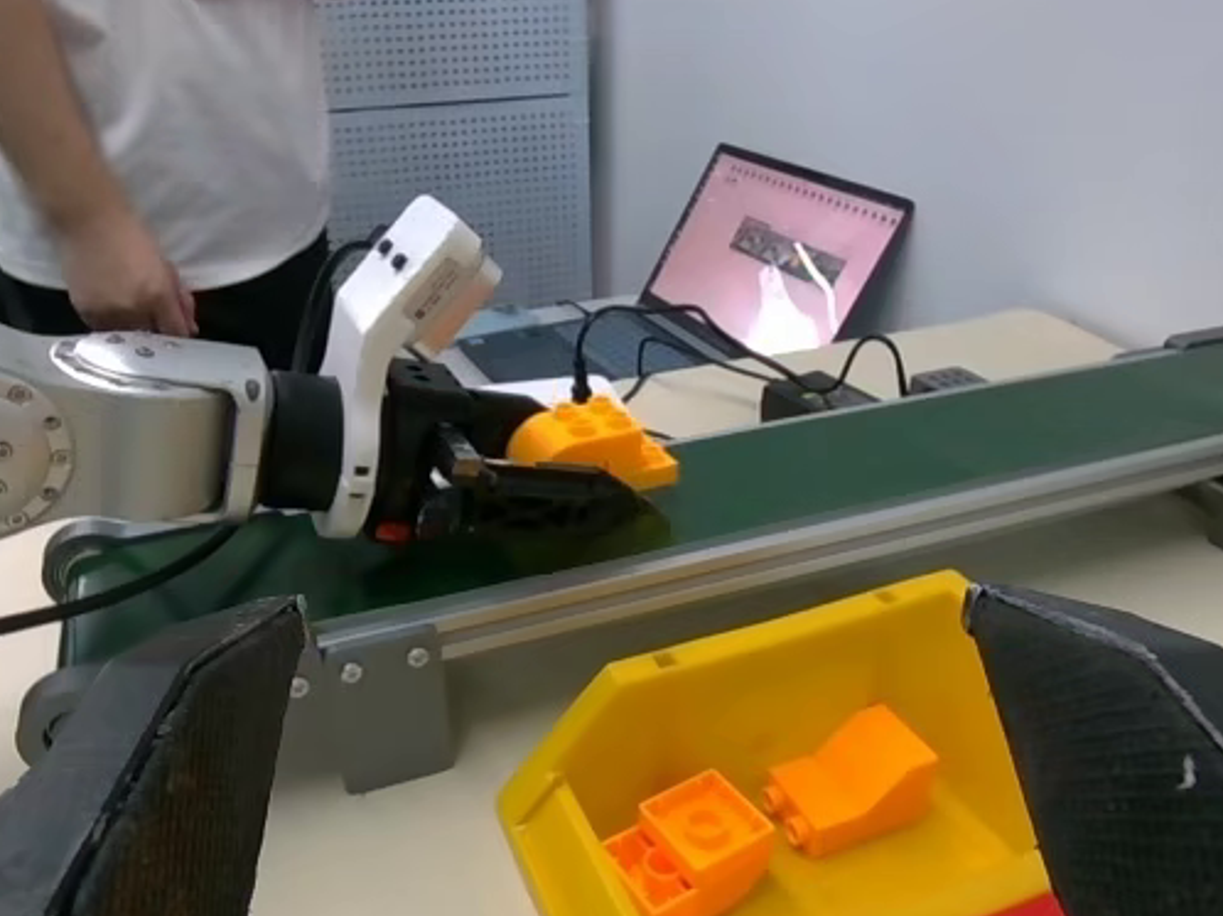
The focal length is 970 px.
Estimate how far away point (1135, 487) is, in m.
0.419
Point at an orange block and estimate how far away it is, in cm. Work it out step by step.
Location: (865, 787)
Endpoints: (826, 743), (884, 834)
Apparent span = sqrt((884 - 826)^2 + (834 - 743)^2) = 108 px
Actual span ≈ 3.6 cm
Depth = focal length * actual span / apparent span = 970 * 3.6 / 108 = 32.3 cm
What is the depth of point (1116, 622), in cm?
8.1
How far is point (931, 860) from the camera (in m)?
0.326
